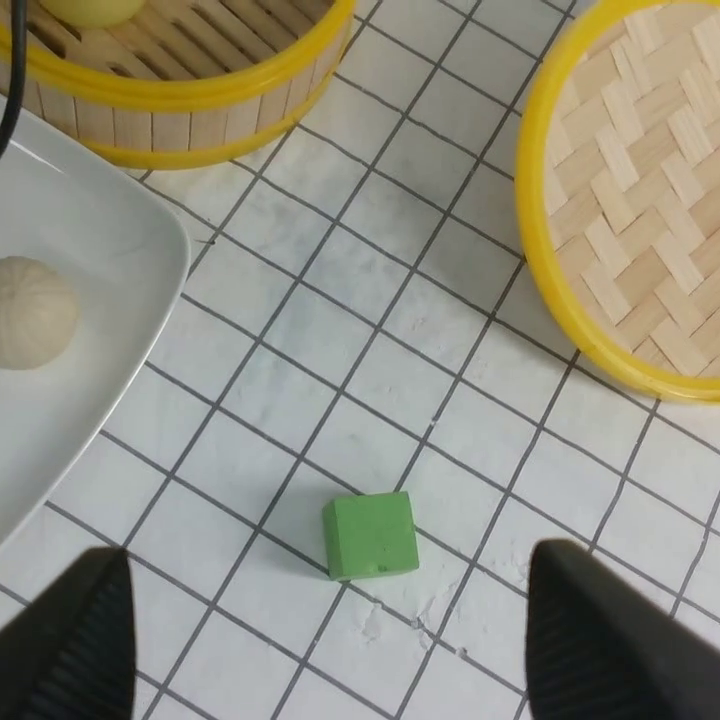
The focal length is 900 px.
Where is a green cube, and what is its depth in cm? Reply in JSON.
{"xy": [372, 548], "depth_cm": 39.1}
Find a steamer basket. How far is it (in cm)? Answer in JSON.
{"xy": [180, 86], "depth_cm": 41.8}
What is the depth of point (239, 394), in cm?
44.3
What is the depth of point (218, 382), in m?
0.44
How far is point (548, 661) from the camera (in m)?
0.11
